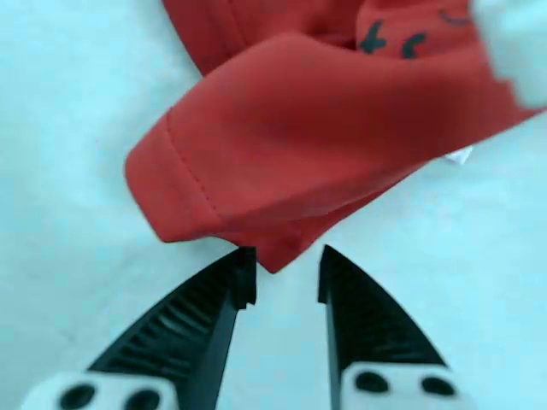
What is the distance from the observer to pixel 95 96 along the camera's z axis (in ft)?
0.410

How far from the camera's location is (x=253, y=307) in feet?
0.517

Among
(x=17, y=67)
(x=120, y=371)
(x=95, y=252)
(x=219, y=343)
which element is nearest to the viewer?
(x=120, y=371)

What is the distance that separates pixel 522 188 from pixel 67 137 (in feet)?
0.514

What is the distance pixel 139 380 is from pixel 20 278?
0.360 feet

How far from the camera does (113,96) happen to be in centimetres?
12.5

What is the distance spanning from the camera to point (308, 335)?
16.3cm

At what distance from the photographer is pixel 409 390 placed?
0.239 feet

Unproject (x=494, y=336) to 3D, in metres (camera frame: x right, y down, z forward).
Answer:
(0.092, 0.055, 0.160)

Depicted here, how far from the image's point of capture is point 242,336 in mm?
164

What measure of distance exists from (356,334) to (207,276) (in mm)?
48

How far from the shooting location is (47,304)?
0.522 ft

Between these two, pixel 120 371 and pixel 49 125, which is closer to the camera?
pixel 120 371

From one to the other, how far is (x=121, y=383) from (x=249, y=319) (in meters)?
0.090

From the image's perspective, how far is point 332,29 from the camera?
112mm

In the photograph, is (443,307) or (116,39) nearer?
(116,39)

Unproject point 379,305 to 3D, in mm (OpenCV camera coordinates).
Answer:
(28, 27, 102)
